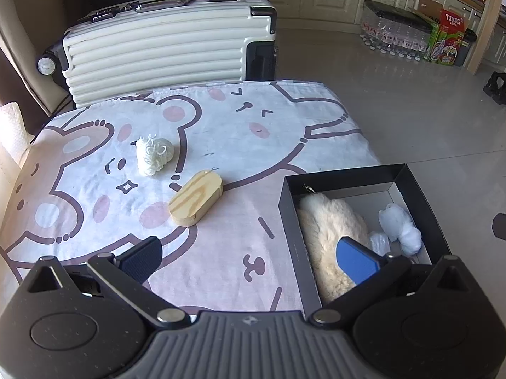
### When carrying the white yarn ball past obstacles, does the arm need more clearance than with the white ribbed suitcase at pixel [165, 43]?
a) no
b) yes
a) no

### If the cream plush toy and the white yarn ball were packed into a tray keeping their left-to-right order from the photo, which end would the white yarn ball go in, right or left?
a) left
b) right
a) left

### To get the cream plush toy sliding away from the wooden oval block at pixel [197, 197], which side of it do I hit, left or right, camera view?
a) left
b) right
a) left

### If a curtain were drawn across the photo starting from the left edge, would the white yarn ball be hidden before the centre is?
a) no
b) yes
b) yes

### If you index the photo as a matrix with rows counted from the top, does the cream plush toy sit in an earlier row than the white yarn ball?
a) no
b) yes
a) no

